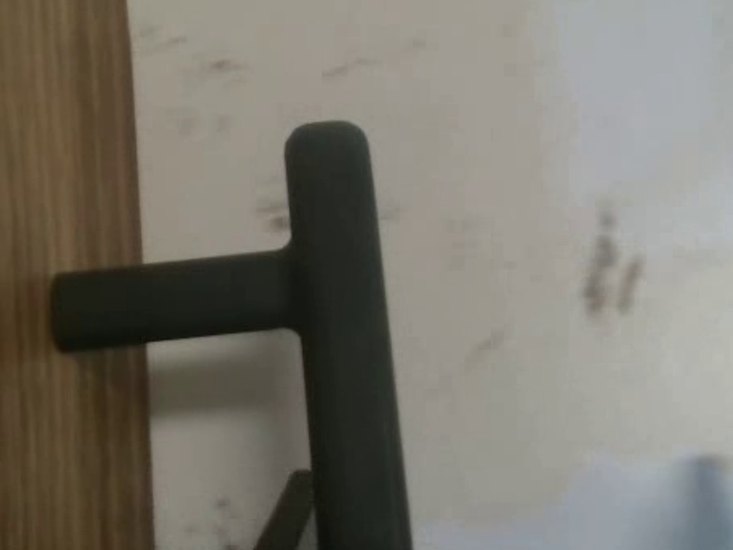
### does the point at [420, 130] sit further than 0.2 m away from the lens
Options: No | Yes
Yes

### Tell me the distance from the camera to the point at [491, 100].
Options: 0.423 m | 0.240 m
0.240 m

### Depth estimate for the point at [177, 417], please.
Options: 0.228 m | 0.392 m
0.228 m

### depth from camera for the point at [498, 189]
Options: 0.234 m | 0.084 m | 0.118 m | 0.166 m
0.234 m

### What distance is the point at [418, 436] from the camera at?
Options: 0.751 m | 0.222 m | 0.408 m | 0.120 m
0.222 m

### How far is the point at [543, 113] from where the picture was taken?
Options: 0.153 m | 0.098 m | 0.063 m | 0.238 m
0.238 m

